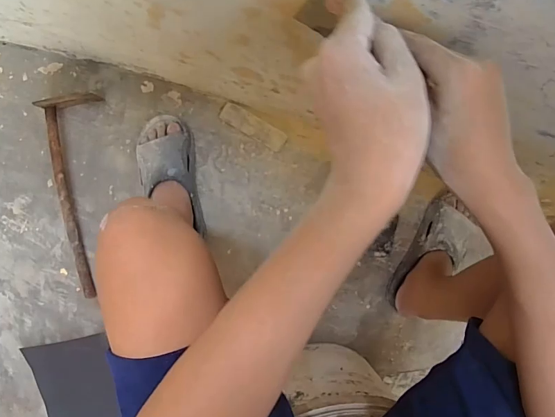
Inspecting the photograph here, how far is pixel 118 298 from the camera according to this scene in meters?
0.293

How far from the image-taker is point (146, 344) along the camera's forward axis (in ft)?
0.957

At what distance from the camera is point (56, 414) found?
2.644ft

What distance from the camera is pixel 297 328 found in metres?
0.254

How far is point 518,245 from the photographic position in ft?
0.864

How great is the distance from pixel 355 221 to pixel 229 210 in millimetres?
588

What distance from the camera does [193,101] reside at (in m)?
0.815

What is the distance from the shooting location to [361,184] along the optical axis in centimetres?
24.4

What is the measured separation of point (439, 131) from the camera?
266mm

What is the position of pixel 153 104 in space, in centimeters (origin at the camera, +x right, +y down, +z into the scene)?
(-24.7, -21.1, 81.6)

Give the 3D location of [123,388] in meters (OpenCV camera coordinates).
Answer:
(-0.126, 0.143, 0.308)

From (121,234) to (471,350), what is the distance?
0.356 m

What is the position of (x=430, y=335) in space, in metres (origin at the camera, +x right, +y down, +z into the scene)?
(0.324, 0.265, 0.837)

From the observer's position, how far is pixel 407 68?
9.96 inches
